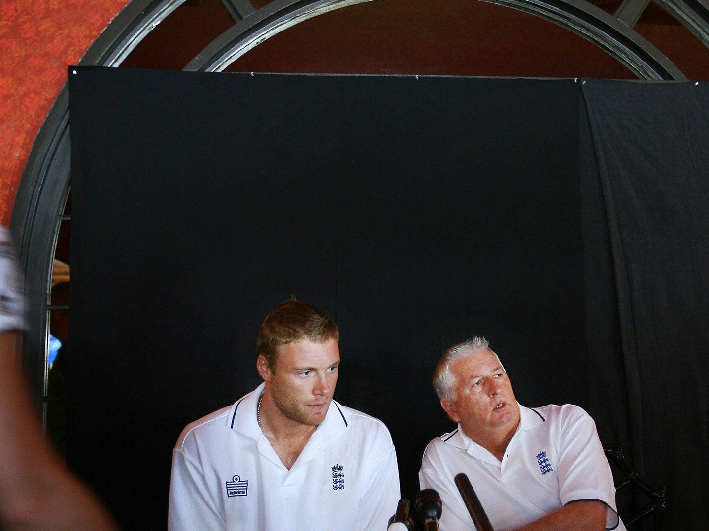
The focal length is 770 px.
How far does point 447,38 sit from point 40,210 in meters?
4.01

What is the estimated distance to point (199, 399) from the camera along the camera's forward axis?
2928mm

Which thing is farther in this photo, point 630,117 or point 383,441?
point 630,117

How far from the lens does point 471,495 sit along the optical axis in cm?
147

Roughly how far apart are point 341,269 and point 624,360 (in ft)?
3.84

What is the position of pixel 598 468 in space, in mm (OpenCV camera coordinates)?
(805, 672, 2496)

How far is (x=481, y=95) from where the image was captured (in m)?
3.12

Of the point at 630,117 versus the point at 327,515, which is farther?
the point at 630,117

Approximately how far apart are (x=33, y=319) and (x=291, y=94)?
4.32ft

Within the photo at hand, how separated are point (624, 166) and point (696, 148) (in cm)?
33

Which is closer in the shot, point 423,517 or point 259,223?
point 423,517

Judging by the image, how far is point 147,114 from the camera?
305cm

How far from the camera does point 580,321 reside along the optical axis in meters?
3.00

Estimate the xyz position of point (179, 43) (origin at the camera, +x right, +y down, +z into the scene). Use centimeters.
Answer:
(-132, -168, 593)

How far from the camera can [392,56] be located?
6.19 meters

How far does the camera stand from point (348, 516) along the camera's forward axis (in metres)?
2.50

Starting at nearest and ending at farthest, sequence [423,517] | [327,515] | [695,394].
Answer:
[423,517] → [327,515] → [695,394]

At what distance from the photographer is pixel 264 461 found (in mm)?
2512

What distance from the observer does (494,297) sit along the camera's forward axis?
3.02m

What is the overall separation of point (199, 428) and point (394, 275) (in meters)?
0.94

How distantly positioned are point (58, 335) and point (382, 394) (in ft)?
5.12

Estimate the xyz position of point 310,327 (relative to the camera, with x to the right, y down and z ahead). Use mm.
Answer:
(-147, 208, 2619)

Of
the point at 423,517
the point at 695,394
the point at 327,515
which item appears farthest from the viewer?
the point at 695,394
